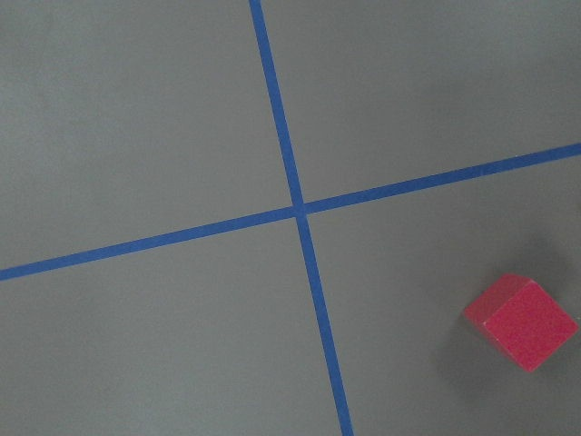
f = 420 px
the point at (133, 247) range from camera: 380 millimetres
estimated depth of the point at (180, 378): 374 millimetres
the point at (228, 54) depth (from camera): 376 millimetres
the point at (67, 347) observed depth: 382 millimetres
sensor-to-point at (195, 136) distance: 377 millimetres
the point at (530, 276) depth: 354 millimetres
the point at (393, 251) depth from viewpoint: 362 millimetres
